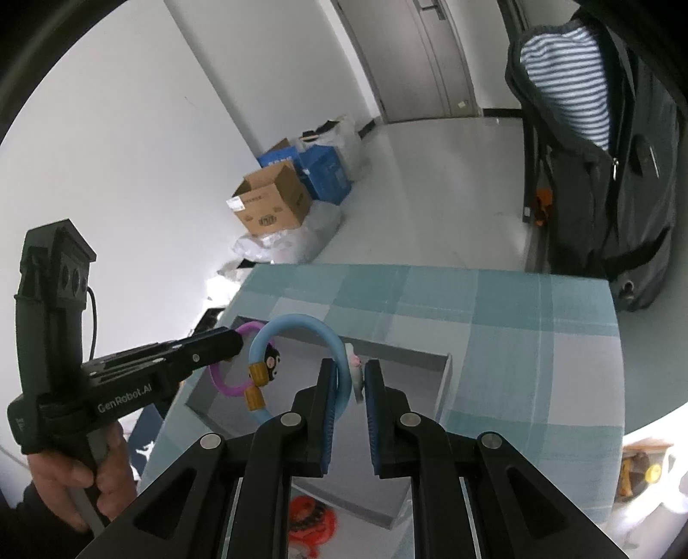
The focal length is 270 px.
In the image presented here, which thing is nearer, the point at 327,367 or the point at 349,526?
the point at 327,367

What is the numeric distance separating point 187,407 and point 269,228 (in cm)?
96.1

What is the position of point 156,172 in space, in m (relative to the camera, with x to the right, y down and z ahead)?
(-0.722, -0.469, 0.706)

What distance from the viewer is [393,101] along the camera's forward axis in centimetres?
178.9

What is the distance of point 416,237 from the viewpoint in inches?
36.55

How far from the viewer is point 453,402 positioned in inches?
6.77

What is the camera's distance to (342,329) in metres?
0.25

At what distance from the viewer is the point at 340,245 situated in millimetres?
1043

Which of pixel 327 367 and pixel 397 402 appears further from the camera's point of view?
pixel 327 367

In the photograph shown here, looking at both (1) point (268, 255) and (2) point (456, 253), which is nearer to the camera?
(2) point (456, 253)

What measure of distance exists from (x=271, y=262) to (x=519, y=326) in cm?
96.2

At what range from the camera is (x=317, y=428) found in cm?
7.1

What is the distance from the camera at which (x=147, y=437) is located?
2.033 ft

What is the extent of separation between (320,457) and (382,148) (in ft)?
6.22

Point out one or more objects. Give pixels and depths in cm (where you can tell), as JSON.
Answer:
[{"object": "small pale charm", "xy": [355, 366], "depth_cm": 12.1}, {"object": "blue bracelet", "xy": [301, 325]}]

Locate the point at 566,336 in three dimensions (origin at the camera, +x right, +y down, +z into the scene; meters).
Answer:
(0.174, 0.030, 0.160)

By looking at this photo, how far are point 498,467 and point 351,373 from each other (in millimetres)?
79

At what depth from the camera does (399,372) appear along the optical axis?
16.5 centimetres
